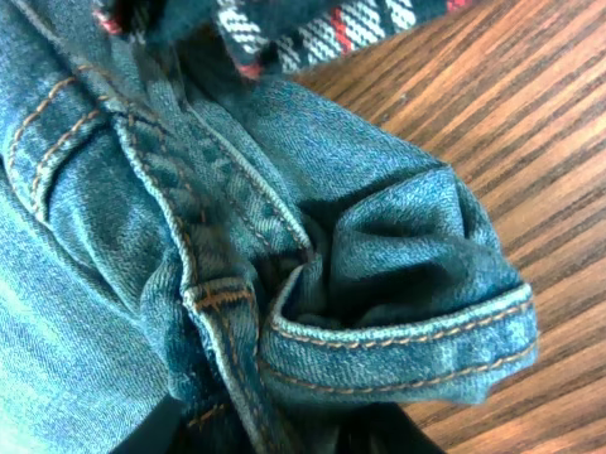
Can you tell how far the denim at 302,303 is from the camera? Round it. Say it as you would aloud. eight centimetres
I want to know how far point 583,358 is from the camera. Round it. Say it as you would aloud. nine centimetres
Can you tell how far point 359,420 is from the camera? Round it. Say it as you would aloud. seven centimetres
